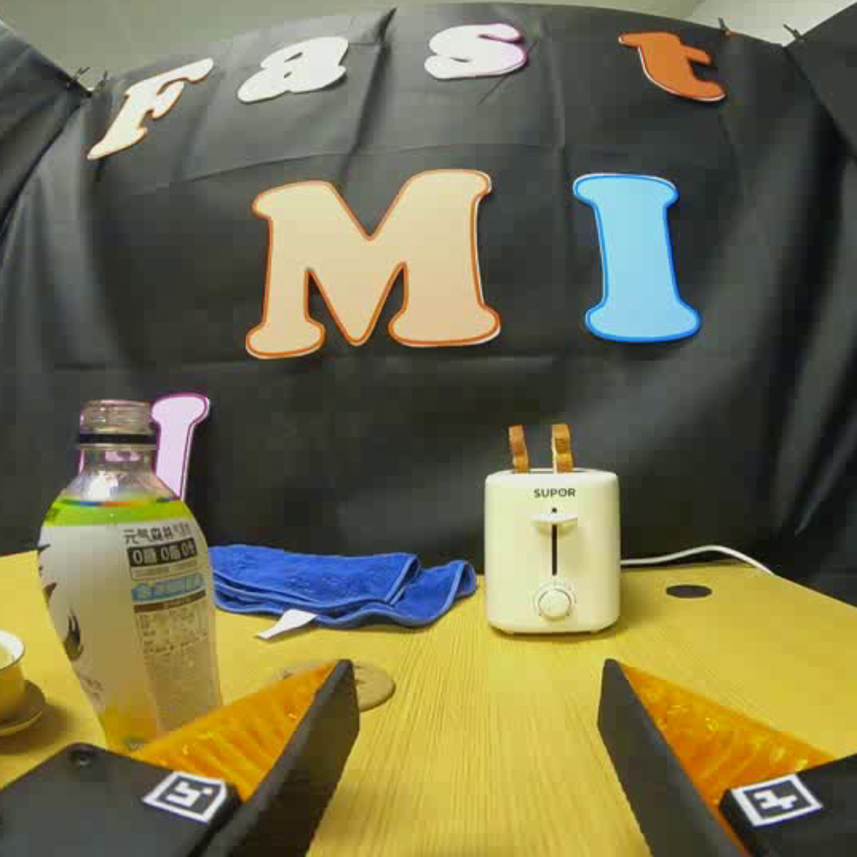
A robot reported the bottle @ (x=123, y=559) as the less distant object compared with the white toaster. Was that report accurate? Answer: yes
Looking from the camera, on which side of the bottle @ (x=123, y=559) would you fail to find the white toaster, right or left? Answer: left
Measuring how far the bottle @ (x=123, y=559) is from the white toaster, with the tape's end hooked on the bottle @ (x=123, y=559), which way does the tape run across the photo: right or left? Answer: right
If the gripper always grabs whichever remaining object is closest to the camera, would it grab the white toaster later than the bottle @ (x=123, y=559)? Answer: yes
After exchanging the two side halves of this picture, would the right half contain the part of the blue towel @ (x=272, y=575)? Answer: yes
